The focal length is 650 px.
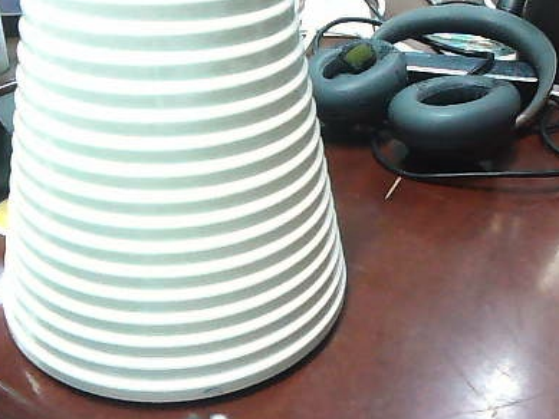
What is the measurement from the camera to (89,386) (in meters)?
0.27

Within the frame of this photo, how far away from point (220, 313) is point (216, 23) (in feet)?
0.37

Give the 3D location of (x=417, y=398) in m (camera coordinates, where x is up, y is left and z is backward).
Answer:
(-0.078, -0.057, -0.275)

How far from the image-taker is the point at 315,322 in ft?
0.95

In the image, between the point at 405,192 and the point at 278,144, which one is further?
the point at 405,192

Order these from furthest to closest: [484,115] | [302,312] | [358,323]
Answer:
[484,115] → [358,323] → [302,312]

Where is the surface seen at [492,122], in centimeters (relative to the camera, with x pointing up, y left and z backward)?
(5.5, -13.3, -41.0)

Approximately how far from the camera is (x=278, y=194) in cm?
25.8

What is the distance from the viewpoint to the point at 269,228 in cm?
25.9

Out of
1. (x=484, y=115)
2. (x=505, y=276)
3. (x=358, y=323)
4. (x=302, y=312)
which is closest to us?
(x=302, y=312)

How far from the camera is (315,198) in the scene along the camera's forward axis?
27.8 cm

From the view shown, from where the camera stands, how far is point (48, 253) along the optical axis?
25.4 centimetres

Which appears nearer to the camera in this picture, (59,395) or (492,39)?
(59,395)

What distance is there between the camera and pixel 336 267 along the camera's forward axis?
309 mm

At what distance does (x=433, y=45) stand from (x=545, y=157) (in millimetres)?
172

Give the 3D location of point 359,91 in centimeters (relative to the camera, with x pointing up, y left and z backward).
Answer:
(8.0, -5.4, -43.9)

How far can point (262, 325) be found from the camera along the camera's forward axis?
0.27 metres

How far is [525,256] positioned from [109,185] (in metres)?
0.23

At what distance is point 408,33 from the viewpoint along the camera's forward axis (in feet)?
1.86

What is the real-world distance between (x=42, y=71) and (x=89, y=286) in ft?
0.27

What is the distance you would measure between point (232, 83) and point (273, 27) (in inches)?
1.06

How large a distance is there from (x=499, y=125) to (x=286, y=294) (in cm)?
21.6

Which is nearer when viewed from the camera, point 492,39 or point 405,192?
point 405,192
